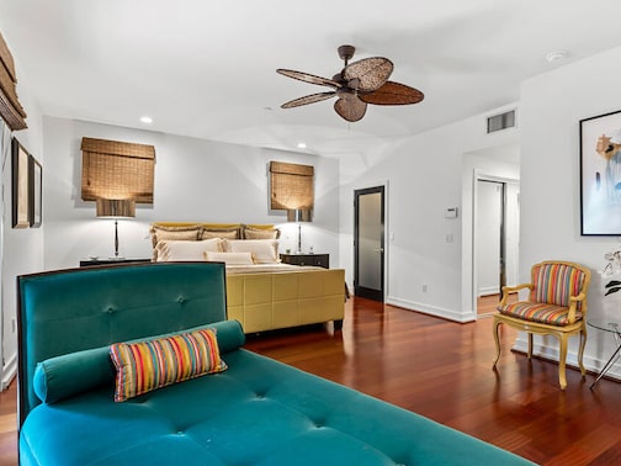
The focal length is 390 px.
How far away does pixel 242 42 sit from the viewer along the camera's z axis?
3.03m

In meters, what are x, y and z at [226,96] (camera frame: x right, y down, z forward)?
(-0.89, -1.45, 4.22)

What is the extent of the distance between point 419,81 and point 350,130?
1.84 metres

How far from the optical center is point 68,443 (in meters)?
1.25

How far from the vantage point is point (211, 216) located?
20.2ft

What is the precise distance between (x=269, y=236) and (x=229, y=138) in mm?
1625

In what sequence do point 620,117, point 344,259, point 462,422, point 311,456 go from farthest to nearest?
1. point 344,259
2. point 620,117
3. point 462,422
4. point 311,456

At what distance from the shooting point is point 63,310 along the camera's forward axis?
1.68 metres

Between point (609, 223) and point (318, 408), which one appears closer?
point (318, 408)

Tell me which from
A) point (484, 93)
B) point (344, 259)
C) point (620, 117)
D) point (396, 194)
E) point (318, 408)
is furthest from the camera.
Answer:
point (344, 259)

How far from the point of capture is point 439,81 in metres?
3.68

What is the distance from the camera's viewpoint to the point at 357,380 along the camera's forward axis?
9.71 ft

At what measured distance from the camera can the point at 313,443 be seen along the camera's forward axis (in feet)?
4.03

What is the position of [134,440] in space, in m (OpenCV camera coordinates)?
(-0.56, 0.66, 1.24)

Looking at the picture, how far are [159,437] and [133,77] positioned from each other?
11.3 feet

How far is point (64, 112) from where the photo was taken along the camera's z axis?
16.1ft

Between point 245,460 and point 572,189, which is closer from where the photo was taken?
point 245,460

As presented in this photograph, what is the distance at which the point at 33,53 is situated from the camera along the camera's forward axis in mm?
3298

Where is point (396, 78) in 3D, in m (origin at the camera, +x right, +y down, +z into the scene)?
(0.81, -1.45, 3.65)

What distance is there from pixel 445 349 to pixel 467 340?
17.8 inches

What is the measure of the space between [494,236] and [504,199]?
626 mm

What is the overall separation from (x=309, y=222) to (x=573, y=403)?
194 inches

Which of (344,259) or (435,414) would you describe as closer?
(435,414)
